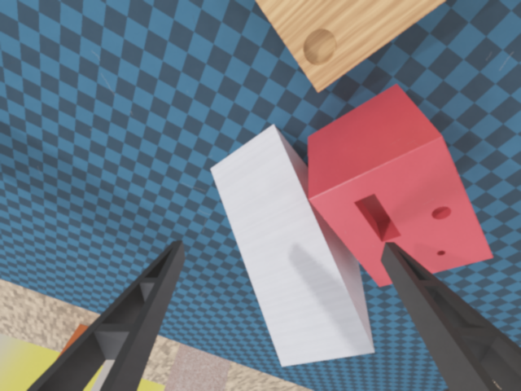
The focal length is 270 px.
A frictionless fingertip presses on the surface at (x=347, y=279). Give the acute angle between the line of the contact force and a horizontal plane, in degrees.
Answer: 1
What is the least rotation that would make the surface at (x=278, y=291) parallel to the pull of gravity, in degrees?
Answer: 46
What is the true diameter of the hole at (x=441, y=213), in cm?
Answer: 0.9
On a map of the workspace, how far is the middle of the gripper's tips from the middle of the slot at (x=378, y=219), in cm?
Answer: 5.2
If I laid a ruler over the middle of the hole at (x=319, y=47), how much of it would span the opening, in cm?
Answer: 1.9
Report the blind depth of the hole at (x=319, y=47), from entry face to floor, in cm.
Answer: 0.7
